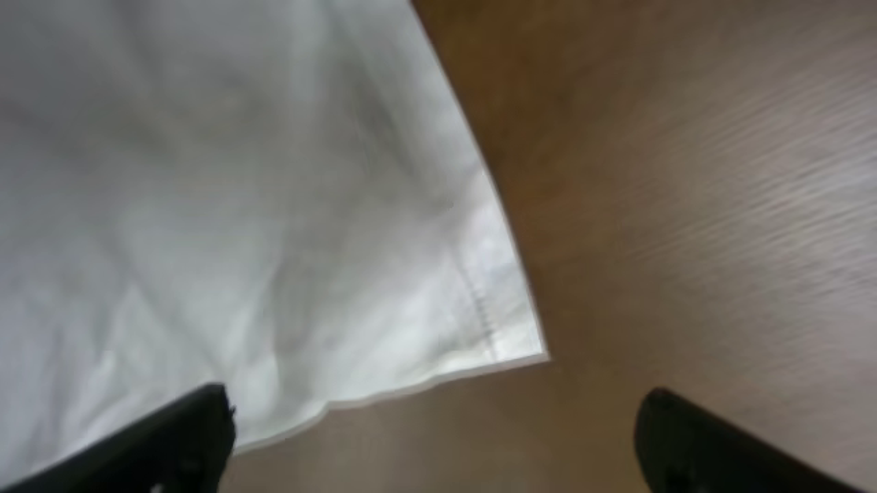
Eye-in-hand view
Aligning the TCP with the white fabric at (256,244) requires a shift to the left.
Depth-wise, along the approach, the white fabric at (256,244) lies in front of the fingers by 85 mm.
